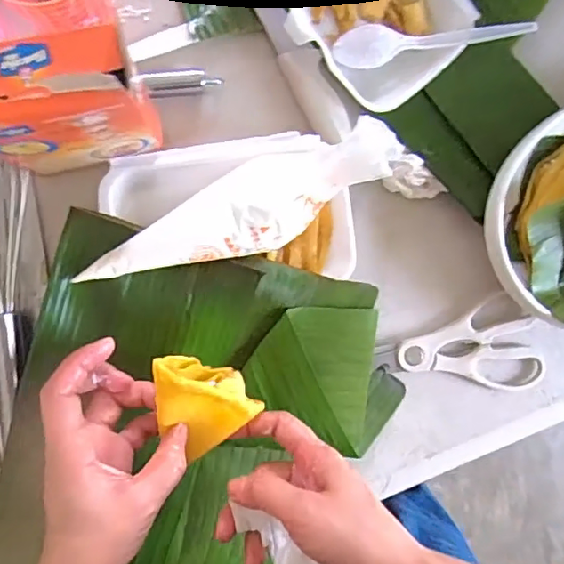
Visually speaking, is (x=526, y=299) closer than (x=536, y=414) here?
Yes

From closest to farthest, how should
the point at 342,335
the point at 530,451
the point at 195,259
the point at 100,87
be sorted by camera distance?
1. the point at 100,87
2. the point at 195,259
3. the point at 342,335
4. the point at 530,451

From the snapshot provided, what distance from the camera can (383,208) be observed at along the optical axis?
0.440 metres

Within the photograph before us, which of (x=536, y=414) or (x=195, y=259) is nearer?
(x=195, y=259)

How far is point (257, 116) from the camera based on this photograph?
0.430 metres

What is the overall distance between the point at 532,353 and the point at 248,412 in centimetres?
24.2

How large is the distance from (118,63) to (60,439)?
0.214m

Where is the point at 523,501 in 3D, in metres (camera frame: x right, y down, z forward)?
(0.538, 0.488, 1.241)

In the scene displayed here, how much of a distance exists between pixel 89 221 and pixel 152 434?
15.7cm

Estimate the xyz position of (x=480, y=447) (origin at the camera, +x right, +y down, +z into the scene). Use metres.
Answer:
(0.166, 0.138, 0.464)

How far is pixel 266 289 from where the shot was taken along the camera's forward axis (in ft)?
1.344

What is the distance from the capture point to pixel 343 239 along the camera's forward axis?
41.8 centimetres

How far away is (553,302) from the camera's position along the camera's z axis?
422 mm

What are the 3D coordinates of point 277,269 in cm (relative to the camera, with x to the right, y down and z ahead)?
(-0.3, -0.9, 40.7)

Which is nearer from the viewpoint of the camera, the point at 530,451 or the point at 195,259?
the point at 195,259

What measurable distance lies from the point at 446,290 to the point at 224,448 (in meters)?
0.214

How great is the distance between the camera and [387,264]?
0.442 meters

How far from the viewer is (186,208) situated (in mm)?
390

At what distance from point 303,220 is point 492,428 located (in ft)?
0.778

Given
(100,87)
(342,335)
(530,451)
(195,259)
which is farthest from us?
(530,451)

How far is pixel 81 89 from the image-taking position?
257 mm

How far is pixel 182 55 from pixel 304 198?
5.80 inches

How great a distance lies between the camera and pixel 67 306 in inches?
15.72
